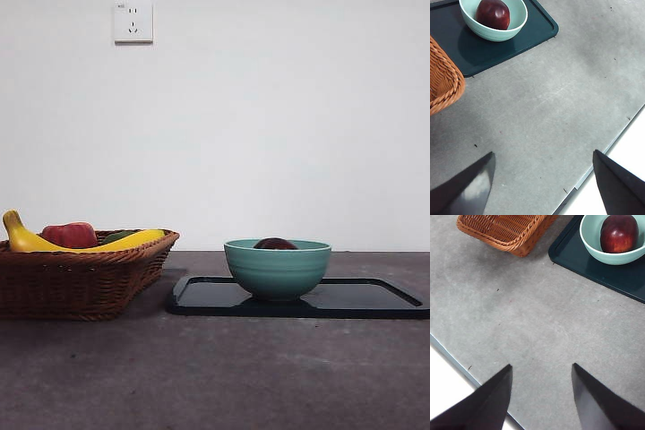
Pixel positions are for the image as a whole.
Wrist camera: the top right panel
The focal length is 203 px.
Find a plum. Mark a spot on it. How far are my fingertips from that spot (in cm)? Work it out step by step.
Where the fingertips would meet: pixel (546, 156), depth ≈ 12.3 cm
Plum: pixel (493, 14), depth ≈ 35.4 cm
Forward = object depth - fingertip depth = 35.4 - 12.3 = 23.1 cm
Right of the fingertips ≈ -9.1 cm
Down from the fingertips ≈ -19.2 cm
Total distance = √(forward² + right² + down²) = √(23.1² + (-9.1)² + (-19.2)²) = 31.4 cm
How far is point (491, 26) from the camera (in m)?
0.367
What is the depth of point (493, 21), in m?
0.361
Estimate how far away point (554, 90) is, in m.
0.405
